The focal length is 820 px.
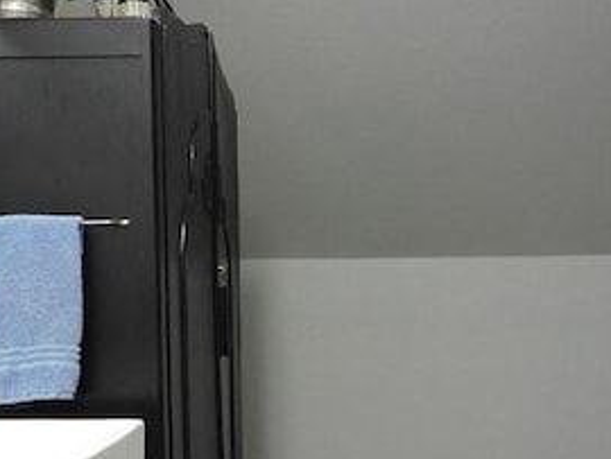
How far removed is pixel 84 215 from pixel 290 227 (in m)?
1.34

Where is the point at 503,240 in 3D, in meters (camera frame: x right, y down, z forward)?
(0.67, 0.04, 2.74)

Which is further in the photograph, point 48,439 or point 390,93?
point 390,93

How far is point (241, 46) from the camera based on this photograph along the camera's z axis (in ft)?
7.60

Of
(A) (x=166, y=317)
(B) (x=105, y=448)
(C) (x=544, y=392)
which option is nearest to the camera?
(B) (x=105, y=448)

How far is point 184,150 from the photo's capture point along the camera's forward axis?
1556 mm

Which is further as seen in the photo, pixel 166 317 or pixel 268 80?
pixel 268 80

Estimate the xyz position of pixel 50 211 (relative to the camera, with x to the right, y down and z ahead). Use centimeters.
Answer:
(-43, -3, 145)

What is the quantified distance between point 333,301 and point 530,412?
0.79 metres

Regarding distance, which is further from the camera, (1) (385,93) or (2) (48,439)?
(1) (385,93)

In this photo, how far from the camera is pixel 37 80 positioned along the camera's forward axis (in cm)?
147

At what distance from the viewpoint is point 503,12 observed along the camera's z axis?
86.8 inches

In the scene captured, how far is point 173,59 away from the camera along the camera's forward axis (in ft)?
5.03

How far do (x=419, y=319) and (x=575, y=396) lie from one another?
0.61 metres

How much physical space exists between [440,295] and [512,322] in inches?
10.6

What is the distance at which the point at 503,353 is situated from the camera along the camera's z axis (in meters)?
2.78

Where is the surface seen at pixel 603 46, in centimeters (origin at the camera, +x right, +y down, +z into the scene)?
(81, -49, 223)

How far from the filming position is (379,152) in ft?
8.21

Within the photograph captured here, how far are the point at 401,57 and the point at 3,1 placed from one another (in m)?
1.08

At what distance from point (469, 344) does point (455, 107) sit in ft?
2.84

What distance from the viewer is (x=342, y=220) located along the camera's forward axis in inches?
107

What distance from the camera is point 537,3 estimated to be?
7.15 feet

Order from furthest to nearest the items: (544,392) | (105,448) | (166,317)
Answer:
1. (544,392)
2. (166,317)
3. (105,448)
